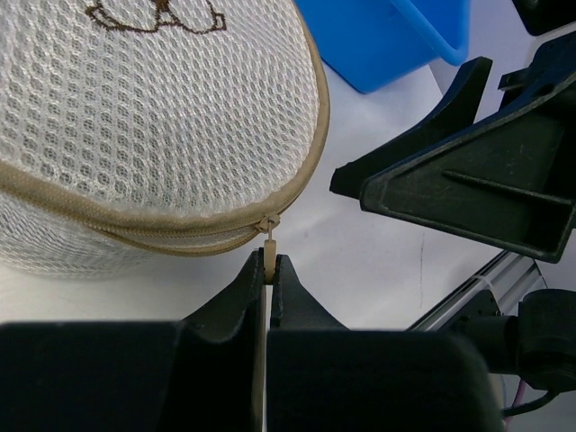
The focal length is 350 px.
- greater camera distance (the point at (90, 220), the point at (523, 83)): point at (523, 83)
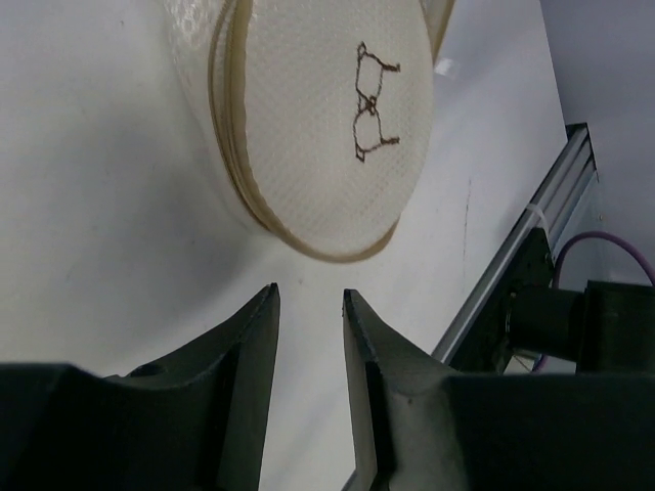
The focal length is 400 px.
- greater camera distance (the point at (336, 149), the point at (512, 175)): point at (512, 175)
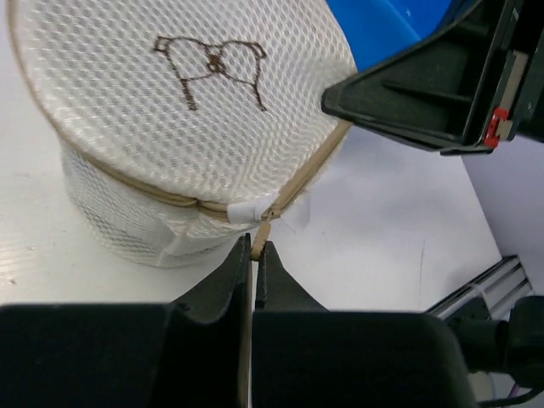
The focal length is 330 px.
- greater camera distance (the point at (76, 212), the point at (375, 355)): point at (76, 212)
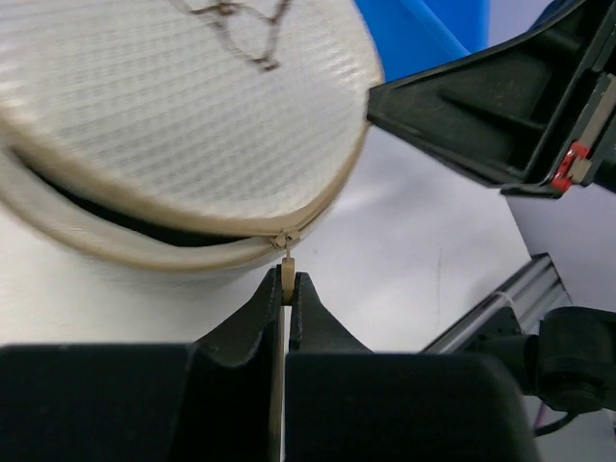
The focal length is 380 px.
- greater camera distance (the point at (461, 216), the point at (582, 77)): point at (461, 216)
